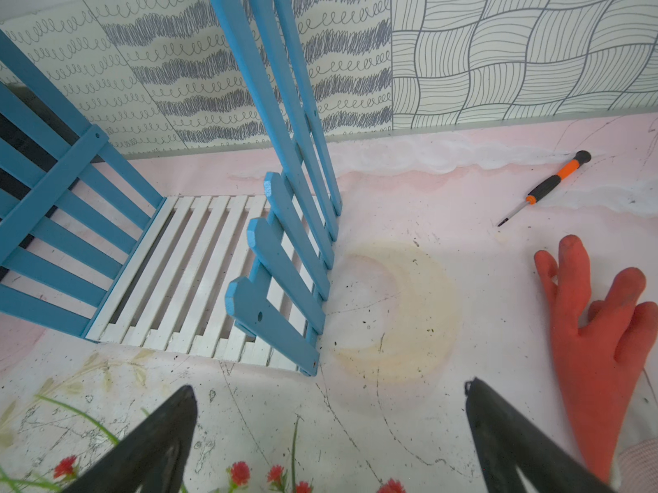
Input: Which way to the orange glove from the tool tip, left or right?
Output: right
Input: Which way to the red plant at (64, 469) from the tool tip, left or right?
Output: left
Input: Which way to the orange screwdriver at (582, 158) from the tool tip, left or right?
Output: right
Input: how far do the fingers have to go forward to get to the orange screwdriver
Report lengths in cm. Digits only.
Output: 27.2
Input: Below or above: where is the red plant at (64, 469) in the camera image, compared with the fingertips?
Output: below
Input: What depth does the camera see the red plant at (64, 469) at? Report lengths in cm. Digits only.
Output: 27.4
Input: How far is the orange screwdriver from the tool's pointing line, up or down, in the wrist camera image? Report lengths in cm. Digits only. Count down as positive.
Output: -2.5
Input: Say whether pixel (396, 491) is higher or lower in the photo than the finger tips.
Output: lower
